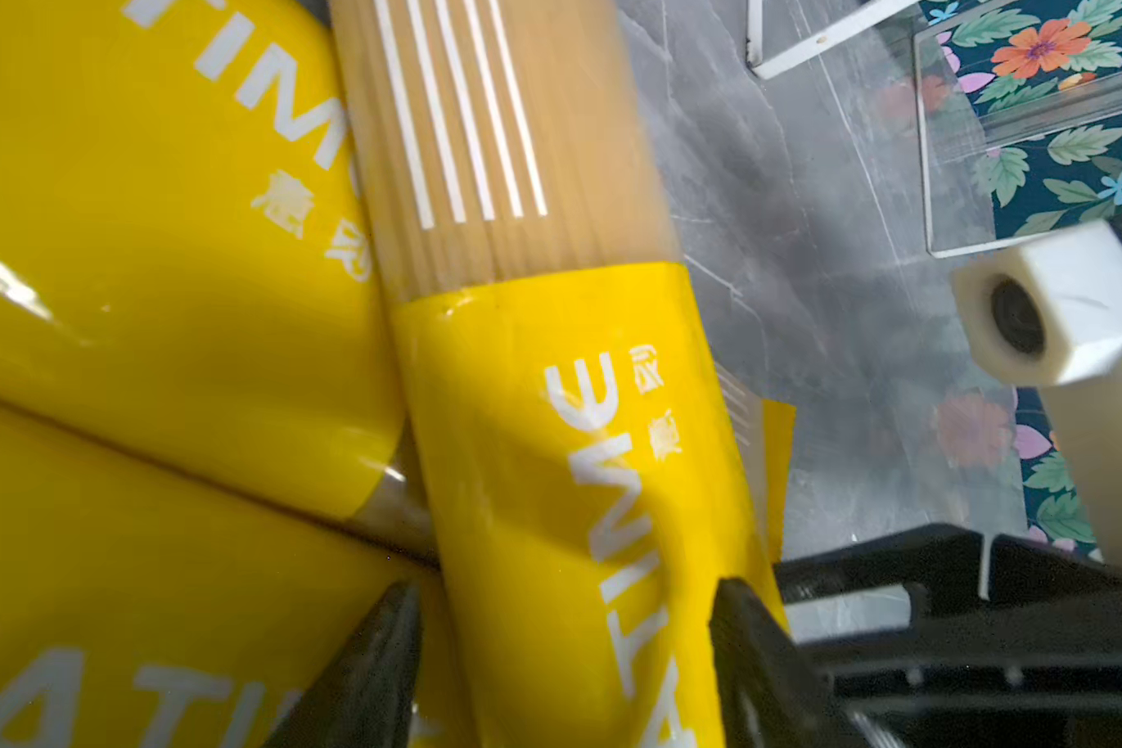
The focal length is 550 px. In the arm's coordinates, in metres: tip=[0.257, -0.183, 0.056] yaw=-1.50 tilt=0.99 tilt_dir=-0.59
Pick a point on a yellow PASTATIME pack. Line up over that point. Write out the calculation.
Yellow PASTATIME pack: pixel (590, 498)
Going straight down, the gripper lands at: (568, 614)
Offset right in the image ≈ -0.002 m
Offset up in the image ≈ 0.018 m
Image right, in the arm's axes = (cos(yaw), sin(yaw)) = (cos(-1.50), sin(-1.50)) = (0.071, -0.997)
Image up, in the arm's axes = (-sin(yaw), cos(yaw)) = (0.997, 0.071)
Move = offset right × image right + offset up × image up = -0.002 × (0.071, -0.997) + 0.018 × (0.997, 0.071) = (0.018, 0.003) m
New position = tip + move = (0.257, -0.183) + (0.018, 0.003) = (0.275, -0.180) m
Distance to move = √(0.018² + 0.003²) = 0.018 m
Lined up to begin with (within 0.02 m)? 0.018 < 0.02, so yes
